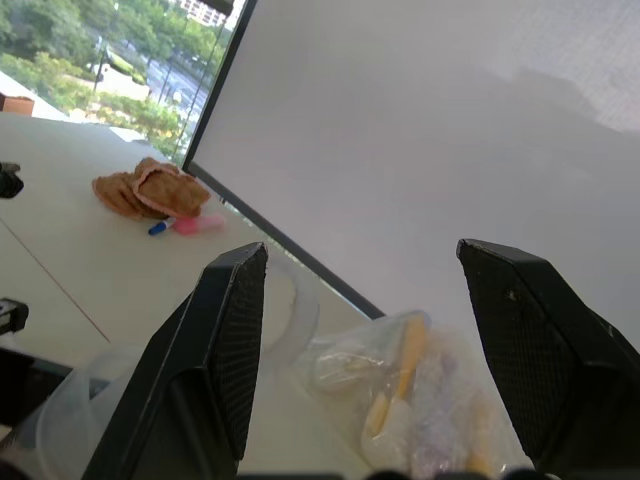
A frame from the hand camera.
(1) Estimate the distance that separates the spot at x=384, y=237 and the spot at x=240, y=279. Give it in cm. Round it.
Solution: 65 centimeters.
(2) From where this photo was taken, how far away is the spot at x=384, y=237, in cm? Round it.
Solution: 71 centimeters.
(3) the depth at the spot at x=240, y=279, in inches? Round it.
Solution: 3 inches.
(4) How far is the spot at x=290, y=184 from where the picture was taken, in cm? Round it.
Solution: 81 centimeters.
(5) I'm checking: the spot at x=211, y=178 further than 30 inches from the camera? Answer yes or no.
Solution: Yes.
